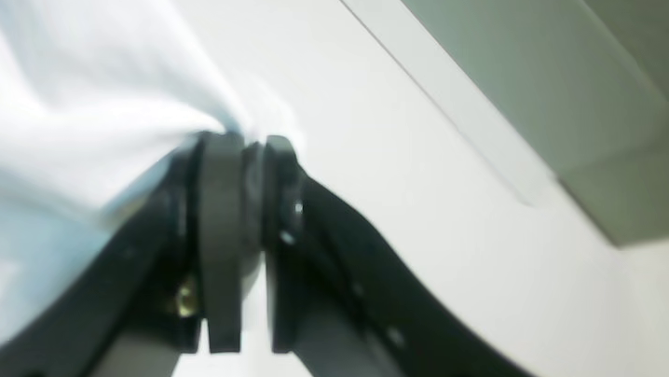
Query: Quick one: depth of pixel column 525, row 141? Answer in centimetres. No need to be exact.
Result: 44 cm
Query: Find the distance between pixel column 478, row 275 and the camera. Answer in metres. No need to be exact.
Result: 0.38 m
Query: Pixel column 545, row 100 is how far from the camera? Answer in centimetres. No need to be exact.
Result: 41 cm
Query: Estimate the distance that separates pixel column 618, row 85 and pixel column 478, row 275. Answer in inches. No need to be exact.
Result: 6 in
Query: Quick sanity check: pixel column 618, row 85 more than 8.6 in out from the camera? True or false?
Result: true
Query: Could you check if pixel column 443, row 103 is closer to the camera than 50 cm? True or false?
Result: true
